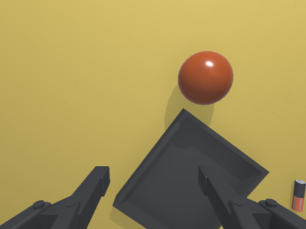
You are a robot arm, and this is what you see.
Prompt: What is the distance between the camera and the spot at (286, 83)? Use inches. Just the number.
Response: 10.8

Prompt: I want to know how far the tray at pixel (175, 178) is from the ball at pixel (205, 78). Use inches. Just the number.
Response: 7.0

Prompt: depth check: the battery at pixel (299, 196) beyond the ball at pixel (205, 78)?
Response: yes

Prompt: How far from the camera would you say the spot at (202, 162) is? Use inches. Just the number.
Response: 11.4

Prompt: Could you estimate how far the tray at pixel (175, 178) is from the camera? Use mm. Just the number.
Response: 294

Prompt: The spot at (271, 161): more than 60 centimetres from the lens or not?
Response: no

